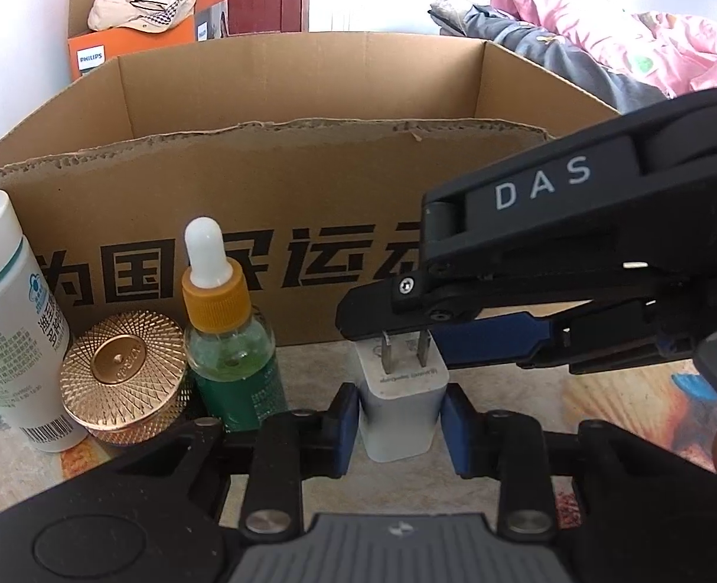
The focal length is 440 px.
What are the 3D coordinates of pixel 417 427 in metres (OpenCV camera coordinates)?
(0.019, 0.045, 0.141)

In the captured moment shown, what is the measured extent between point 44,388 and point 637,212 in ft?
0.64

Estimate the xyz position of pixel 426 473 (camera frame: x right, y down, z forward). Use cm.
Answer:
(2.6, 7.3, 16.5)

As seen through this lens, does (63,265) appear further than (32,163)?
Yes

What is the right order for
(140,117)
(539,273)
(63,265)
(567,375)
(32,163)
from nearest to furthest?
1. (539,273)
2. (32,163)
3. (63,265)
4. (567,375)
5. (140,117)

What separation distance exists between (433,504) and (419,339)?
0.07 meters

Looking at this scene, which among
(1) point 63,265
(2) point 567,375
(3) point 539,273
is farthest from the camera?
(2) point 567,375

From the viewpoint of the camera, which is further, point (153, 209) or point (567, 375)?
point (567, 375)

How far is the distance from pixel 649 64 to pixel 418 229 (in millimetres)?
762

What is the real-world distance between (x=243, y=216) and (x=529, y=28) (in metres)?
0.91

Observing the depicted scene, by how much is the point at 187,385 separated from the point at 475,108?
1.087 ft

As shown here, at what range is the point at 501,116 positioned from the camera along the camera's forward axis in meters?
0.31

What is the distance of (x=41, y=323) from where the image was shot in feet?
0.45

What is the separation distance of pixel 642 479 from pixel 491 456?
0.126 ft

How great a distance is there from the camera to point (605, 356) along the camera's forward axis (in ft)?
0.45

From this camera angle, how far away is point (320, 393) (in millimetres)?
194

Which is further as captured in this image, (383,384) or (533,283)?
(383,384)

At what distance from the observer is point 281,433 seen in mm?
94

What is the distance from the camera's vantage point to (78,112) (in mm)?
226

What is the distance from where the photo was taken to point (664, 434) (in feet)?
0.56

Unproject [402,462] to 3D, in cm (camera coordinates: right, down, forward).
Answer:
(1.7, 6.9, 16.8)

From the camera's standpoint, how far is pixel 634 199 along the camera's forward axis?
0.06 m

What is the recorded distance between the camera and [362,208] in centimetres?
16.5
